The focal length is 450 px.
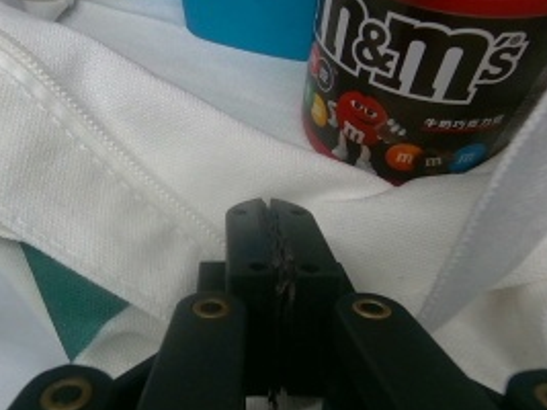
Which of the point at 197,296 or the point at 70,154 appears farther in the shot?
the point at 70,154

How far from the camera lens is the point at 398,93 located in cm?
11.8

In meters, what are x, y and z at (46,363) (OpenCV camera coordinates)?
(-0.057, 0.040, 0.103)

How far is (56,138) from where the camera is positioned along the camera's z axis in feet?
0.308

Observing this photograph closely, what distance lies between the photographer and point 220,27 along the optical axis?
7.05 inches

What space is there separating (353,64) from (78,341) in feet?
0.309

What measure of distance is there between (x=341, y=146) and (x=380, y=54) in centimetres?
3.3

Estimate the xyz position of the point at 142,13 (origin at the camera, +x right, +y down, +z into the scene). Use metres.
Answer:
(-0.059, -0.086, 0.196)

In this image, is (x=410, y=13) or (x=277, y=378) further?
(x=410, y=13)

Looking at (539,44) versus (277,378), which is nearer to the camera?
(277,378)

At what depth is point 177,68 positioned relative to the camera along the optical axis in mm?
174

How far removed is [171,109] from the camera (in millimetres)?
106

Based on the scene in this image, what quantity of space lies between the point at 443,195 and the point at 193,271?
0.225 feet

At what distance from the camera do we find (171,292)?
8.8cm

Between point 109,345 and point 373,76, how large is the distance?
3.57 inches

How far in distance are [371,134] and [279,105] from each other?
0.045m

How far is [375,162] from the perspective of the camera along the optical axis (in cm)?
13.6

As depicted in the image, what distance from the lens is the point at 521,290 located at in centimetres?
9.8

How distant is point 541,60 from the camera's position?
0.360 ft

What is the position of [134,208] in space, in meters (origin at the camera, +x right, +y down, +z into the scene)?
(-0.031, 0.001, 0.096)

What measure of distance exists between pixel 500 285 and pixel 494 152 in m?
0.055
